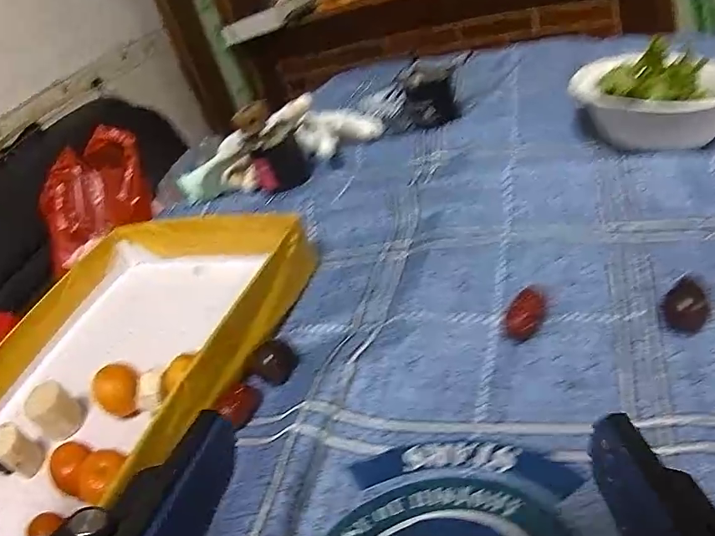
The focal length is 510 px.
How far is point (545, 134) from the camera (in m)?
0.440
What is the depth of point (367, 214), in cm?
40.8
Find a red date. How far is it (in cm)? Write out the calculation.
Position in the image: (528, 308)
Endpoints: (515, 339), (536, 288)
Size in the image = √((536 − 515)² + (339 − 288)²) = 55 px
True size ≈ 2.9 cm
Depth = focal length × true size ÷ size in the image = 510 × 2.9 ÷ 55 = 26.9 cm
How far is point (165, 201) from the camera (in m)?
1.091
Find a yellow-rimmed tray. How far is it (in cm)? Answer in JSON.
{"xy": [95, 274], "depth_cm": 41.7}
